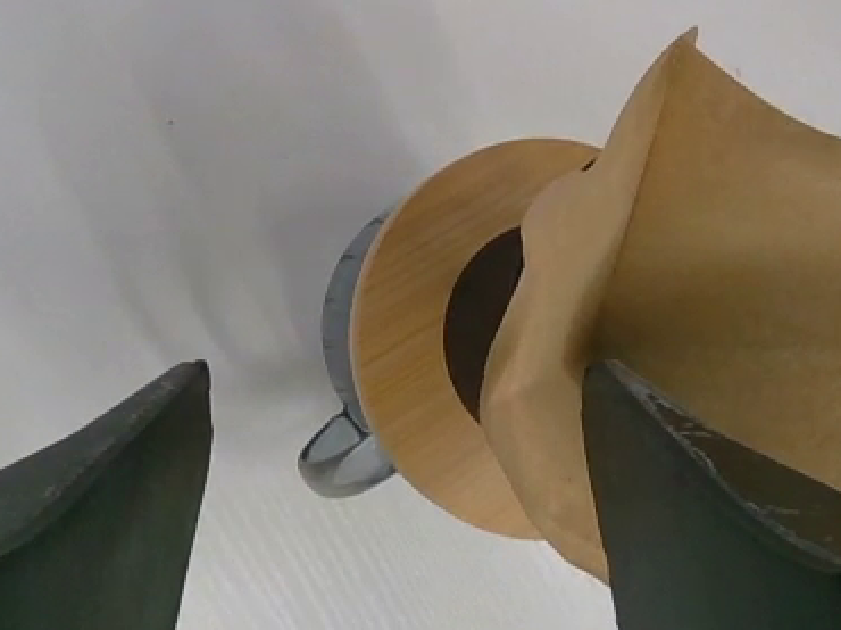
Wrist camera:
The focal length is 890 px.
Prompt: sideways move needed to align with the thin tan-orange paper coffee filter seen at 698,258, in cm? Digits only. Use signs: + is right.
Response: 5.8

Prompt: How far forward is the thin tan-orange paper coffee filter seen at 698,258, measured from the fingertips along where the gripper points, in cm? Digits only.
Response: 2.9

